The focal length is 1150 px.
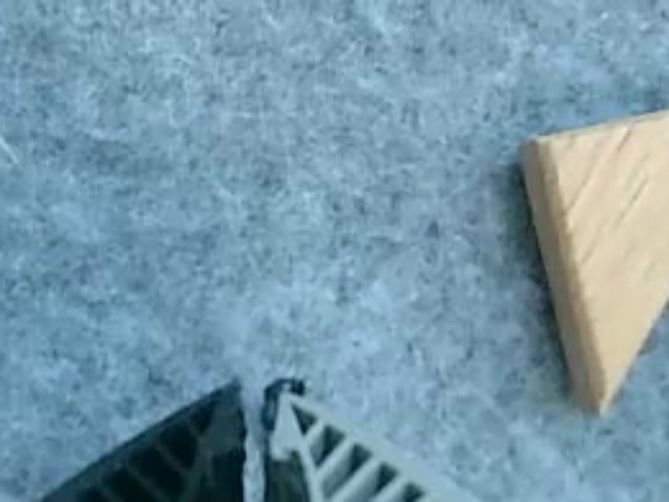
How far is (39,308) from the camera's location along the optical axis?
133 millimetres

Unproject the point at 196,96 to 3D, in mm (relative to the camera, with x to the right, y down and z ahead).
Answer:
(-17, -19, 139)

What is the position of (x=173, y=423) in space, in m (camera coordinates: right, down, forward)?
(-0.017, 0.018, 0.120)

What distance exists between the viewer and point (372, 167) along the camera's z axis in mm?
143

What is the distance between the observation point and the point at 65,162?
0.443ft

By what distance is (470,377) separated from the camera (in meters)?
0.143

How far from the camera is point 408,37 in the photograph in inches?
5.74

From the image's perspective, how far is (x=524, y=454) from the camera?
14.4cm

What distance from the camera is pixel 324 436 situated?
120 millimetres

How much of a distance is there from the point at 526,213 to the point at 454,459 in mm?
32

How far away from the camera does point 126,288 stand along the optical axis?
13.5 cm

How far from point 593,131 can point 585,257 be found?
0.050 feet

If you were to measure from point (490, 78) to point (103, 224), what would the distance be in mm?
52

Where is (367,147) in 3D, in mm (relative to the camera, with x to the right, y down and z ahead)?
(4, -13, 143)

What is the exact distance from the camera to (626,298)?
13.9 cm

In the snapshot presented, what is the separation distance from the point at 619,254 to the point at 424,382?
0.092ft

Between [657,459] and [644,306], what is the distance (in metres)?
0.021
